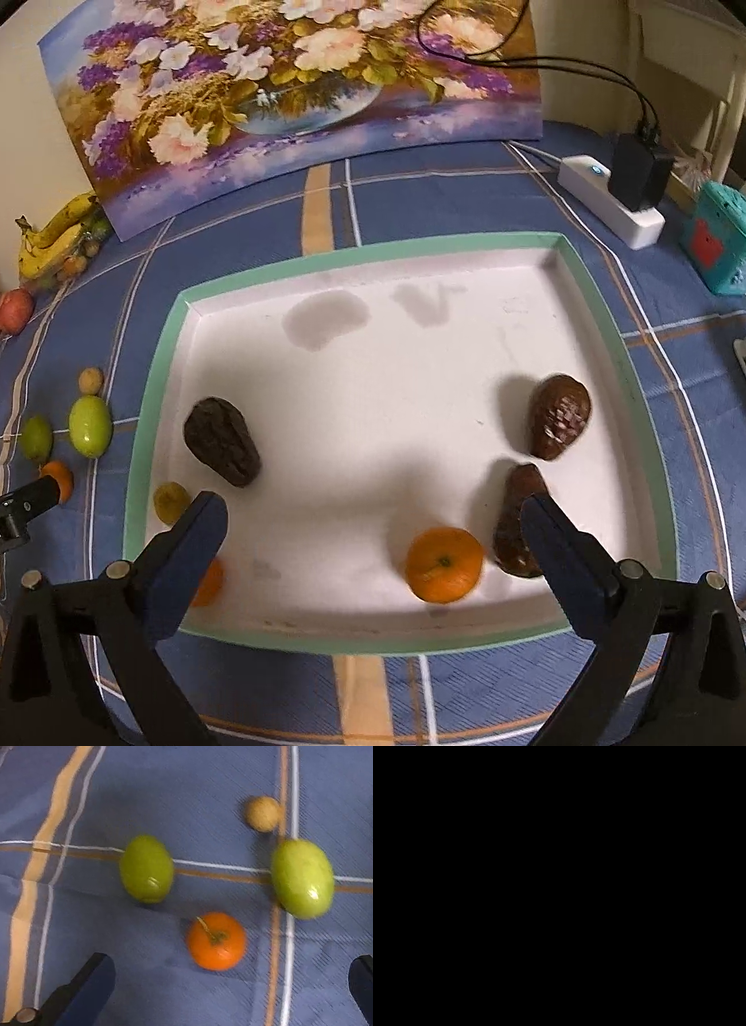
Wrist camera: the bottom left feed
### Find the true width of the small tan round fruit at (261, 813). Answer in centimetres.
approximately 2.6 cm

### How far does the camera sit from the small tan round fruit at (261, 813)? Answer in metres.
approximately 0.197 m

